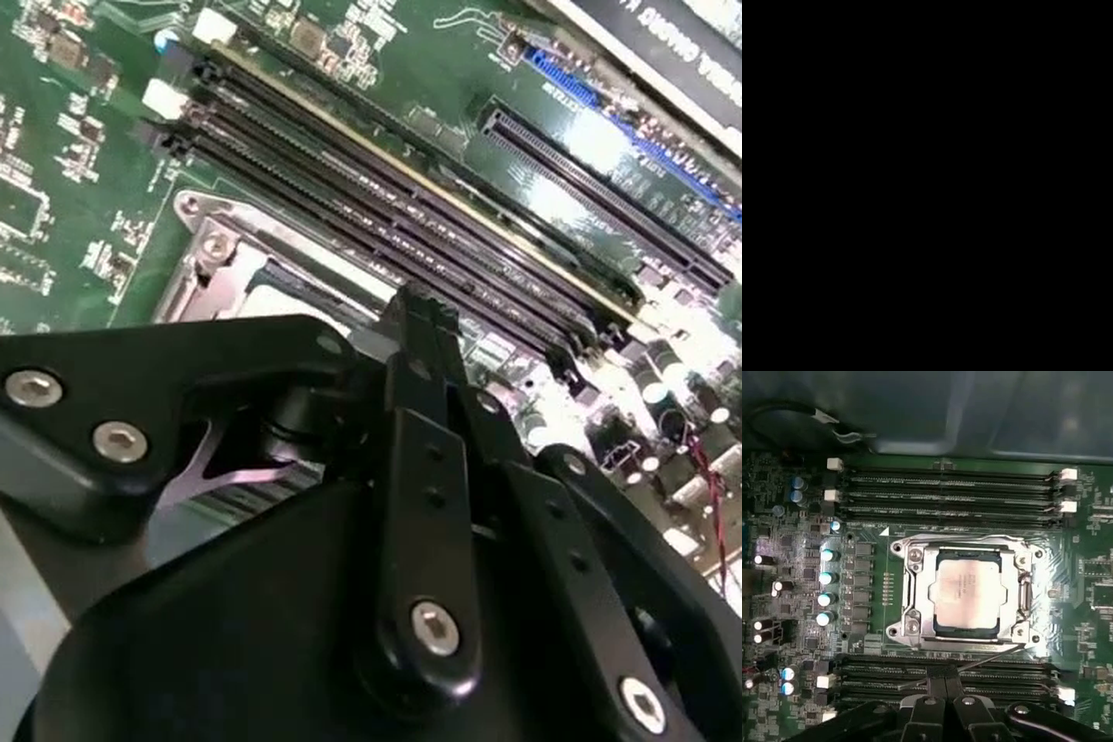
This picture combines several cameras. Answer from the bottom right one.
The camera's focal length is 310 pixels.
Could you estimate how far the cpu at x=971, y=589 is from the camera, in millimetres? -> Around 196 millimetres
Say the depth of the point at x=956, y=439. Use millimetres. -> Around 189 millimetres
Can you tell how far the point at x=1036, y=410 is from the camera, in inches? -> Around 5.9 inches
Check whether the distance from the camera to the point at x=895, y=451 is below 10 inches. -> Yes
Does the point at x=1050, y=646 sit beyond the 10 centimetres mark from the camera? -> Yes
